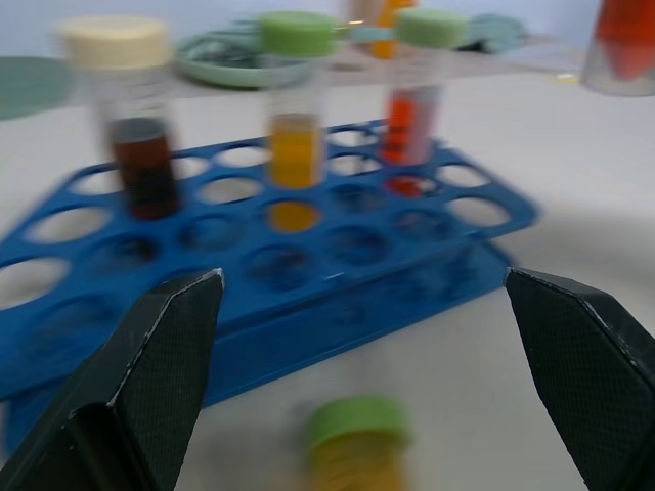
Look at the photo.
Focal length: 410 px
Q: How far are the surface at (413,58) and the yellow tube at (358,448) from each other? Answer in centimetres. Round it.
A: 17
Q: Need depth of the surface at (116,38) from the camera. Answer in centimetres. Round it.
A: 13
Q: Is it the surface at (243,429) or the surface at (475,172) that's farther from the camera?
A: surface at (475,172)
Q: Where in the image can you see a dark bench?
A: not in the image
